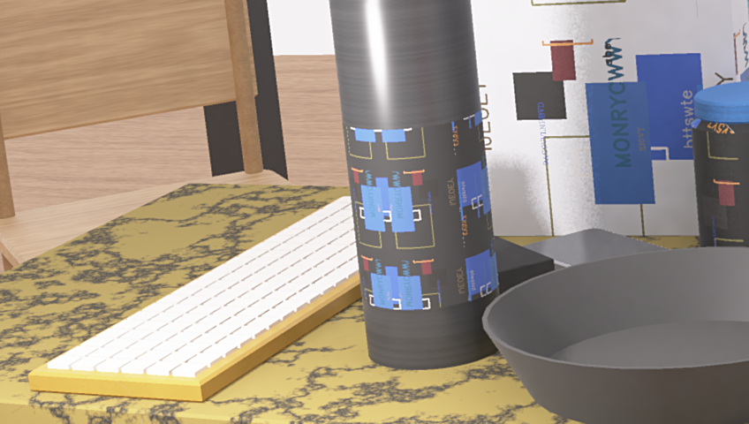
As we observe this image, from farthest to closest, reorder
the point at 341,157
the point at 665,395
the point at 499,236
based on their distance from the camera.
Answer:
the point at 341,157, the point at 499,236, the point at 665,395

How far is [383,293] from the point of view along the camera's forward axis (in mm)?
1437

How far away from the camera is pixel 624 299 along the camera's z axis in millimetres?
1469

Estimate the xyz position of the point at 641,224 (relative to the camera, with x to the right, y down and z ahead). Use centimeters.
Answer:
(19.6, 0.9, 168.6)

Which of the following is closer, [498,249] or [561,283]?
[561,283]

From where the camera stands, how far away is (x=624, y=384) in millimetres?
1270

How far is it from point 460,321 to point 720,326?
6.50 inches

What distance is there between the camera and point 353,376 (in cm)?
144.1

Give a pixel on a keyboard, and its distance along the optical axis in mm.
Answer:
(220, 318), 1538 mm

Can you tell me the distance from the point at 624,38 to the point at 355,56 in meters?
0.317

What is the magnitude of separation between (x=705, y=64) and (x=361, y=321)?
1.028 feet

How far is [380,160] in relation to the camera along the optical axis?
1411mm

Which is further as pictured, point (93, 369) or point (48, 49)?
point (48, 49)

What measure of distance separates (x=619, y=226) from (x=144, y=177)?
3.986 metres

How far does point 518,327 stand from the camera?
1.414 metres

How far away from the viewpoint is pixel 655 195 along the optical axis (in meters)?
1.676

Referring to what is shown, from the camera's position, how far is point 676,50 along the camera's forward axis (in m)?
1.641

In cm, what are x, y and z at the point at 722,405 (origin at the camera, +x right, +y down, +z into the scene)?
(19.3, 10.7, 127.2)
